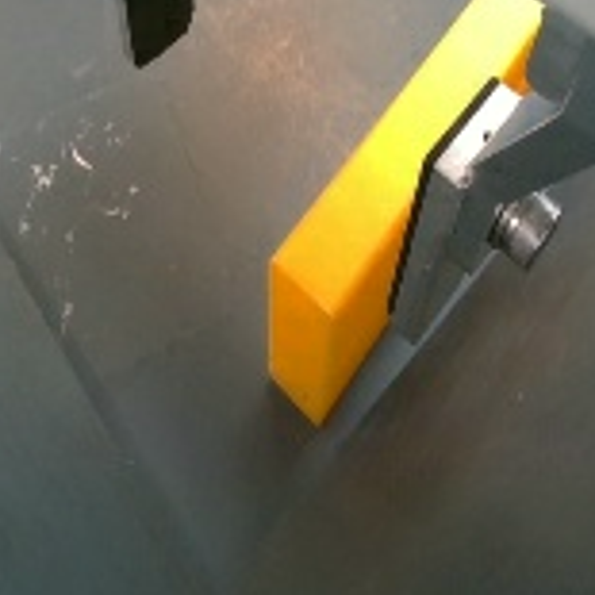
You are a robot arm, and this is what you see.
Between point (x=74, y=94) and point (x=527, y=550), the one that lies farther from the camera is point (x=74, y=94).
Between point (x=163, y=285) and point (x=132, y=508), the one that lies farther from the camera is point (x=163, y=285).
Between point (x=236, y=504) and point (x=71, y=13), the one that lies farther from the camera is point (x=71, y=13).
